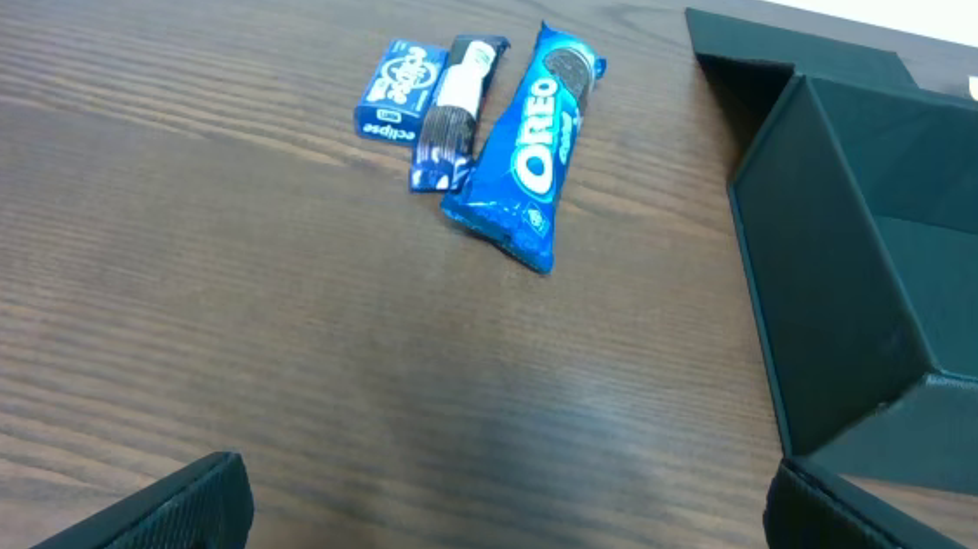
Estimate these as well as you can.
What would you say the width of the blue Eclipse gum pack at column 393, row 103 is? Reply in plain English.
The blue Eclipse gum pack at column 393, row 103: about 3.6 centimetres.
